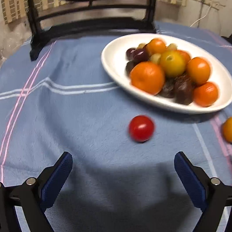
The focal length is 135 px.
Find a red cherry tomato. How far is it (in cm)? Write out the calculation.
Location: (141, 128)
Edges: (135, 141), (147, 116)
Size in pixels = sqrt((147 - 135)^2 + (141 - 116)^2) = 28 px
True size: about 3.0 cm
Depth = focal length * true size / size in pixels = 135 * 3.0 / 28 = 14.5 cm
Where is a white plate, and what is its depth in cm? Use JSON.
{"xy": [112, 60], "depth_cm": 22.8}
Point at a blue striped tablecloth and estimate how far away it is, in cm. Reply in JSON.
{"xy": [72, 113], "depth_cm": 17.3}
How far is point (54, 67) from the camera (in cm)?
22.1
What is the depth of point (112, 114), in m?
0.175
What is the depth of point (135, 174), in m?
0.131
